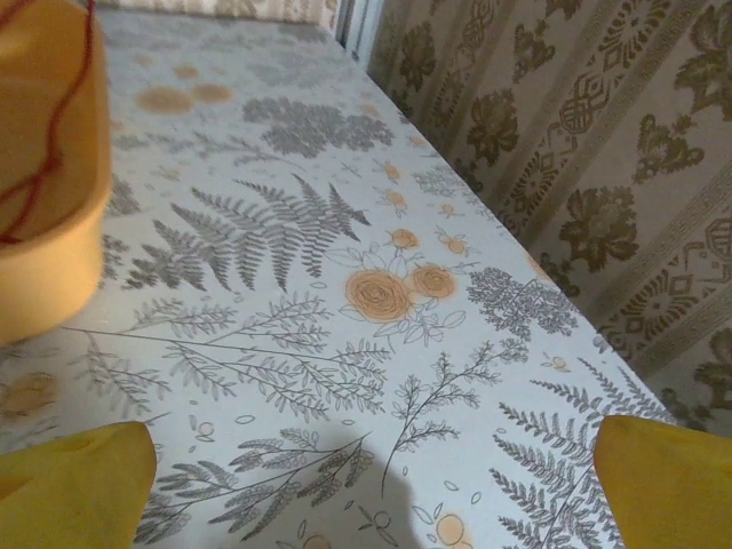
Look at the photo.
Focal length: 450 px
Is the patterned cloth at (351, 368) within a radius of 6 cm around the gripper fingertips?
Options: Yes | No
No
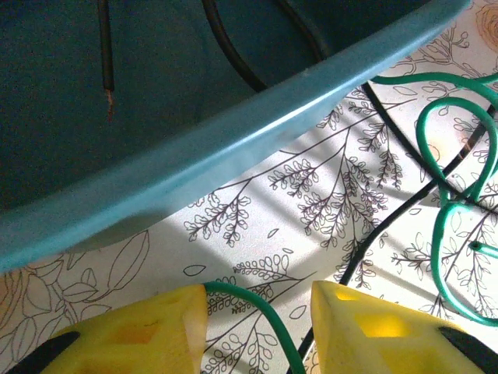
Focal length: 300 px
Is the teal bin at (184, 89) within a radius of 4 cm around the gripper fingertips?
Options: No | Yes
No
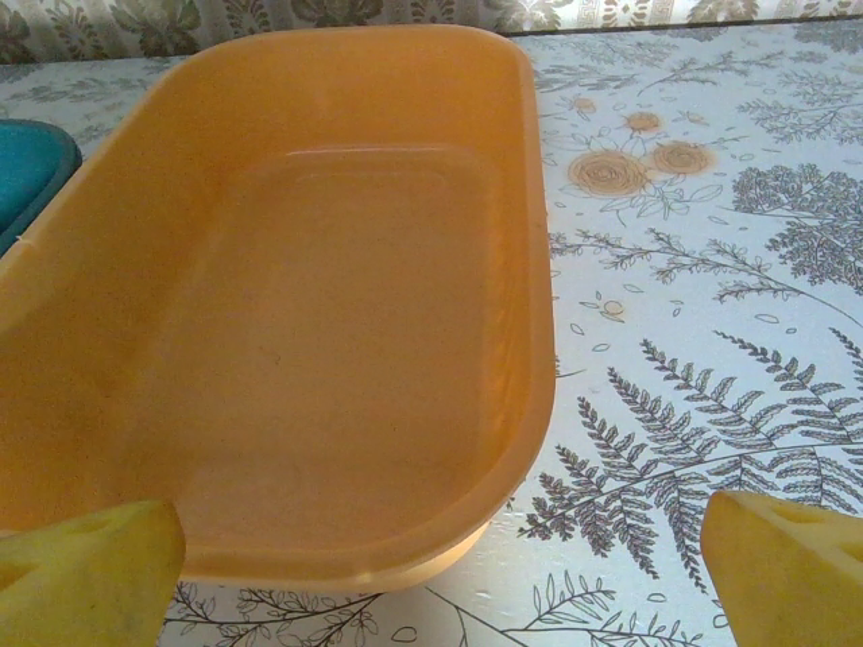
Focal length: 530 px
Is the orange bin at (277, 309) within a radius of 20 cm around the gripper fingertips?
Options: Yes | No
Yes
